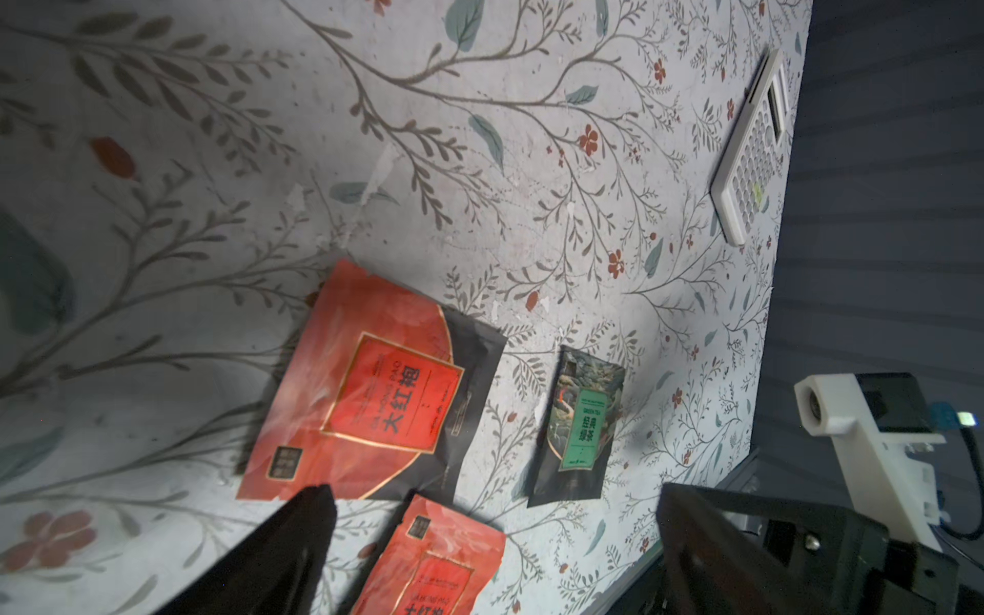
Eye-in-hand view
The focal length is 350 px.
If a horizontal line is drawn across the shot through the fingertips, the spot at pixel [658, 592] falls below it.
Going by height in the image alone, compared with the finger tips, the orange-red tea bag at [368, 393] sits higher.
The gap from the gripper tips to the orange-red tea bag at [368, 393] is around 6 cm.
